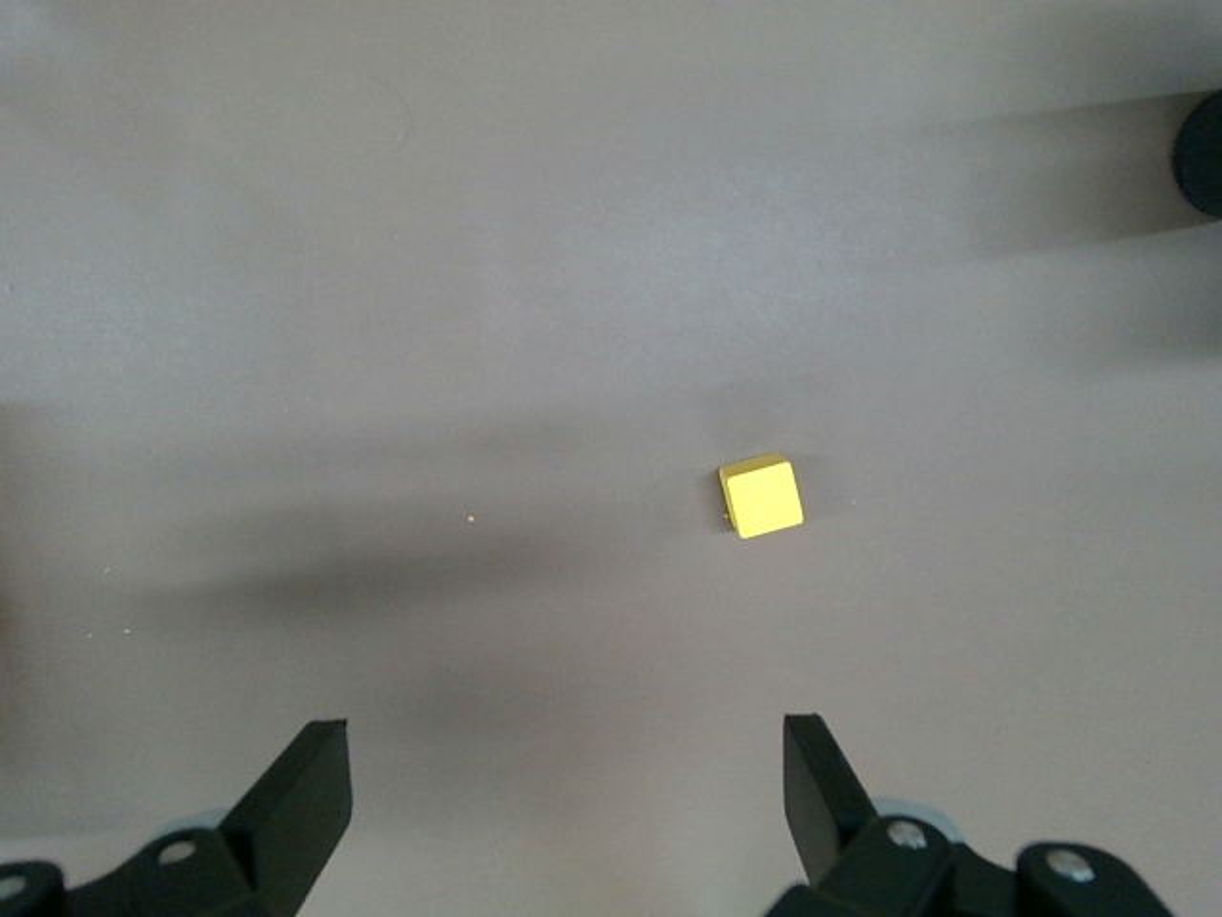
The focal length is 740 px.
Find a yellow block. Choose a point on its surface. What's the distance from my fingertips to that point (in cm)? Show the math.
Where the fingertips would meet: at (567, 730), depth ≈ 16.4 cm
Yellow block: at (762, 499), depth ≈ 55.4 cm
Ahead = object depth - fingertip depth = 55.4 - 16.4 = 39.0 cm
Right of the fingertips ≈ 12.1 cm
Down from the fingertips ≈ -3.1 cm
Total distance = √(ahead² + right² + down²) = √(39.0² + 12.1² + (-3.1)²) = 41.0 cm
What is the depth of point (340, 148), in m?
0.561
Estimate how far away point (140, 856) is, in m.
0.102
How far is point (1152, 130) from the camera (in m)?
0.548
